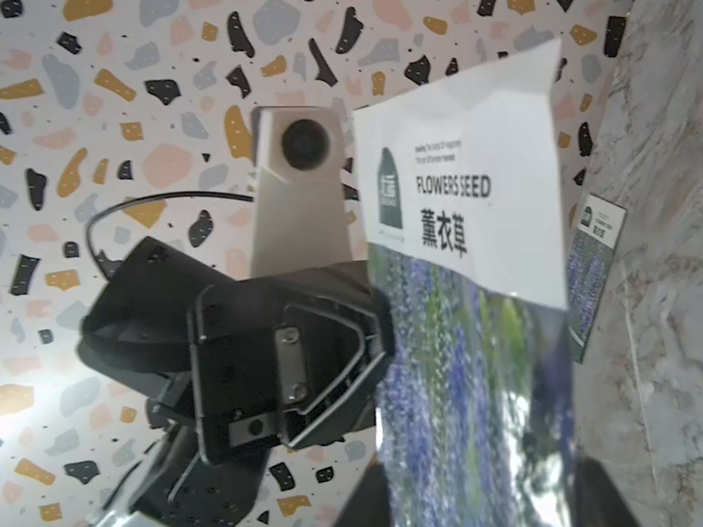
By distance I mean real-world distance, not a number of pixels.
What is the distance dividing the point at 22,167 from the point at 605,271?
2.428 feet

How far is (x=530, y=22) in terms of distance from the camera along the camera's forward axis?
0.67 meters

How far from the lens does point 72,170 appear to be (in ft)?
2.56

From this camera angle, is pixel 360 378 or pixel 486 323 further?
pixel 360 378

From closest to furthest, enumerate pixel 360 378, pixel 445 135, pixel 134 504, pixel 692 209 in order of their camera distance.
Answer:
pixel 445 135
pixel 360 378
pixel 134 504
pixel 692 209

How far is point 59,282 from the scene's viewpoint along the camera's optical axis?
0.82 m

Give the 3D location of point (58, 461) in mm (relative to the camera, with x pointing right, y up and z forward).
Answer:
(-378, -242, 872)

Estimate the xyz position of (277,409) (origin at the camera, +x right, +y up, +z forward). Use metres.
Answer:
(-0.026, -0.054, 0.234)

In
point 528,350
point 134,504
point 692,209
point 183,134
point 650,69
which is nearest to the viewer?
point 528,350

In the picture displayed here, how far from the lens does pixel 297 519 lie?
864 millimetres

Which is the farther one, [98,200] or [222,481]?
[98,200]

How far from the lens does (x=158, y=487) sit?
13.79 inches

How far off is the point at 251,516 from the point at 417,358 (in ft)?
2.61

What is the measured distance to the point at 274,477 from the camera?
85.2 centimetres

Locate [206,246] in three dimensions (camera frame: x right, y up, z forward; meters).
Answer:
(-0.185, 0.028, 0.787)

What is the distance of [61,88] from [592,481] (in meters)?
0.81

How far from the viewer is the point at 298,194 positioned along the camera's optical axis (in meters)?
0.25

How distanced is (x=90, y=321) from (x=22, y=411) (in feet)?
2.13

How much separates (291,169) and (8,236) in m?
0.69

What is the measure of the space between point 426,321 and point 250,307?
0.11 meters

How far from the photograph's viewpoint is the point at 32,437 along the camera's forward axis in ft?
2.84

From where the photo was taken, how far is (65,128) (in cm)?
76.6

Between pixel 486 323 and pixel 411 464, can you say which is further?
pixel 411 464
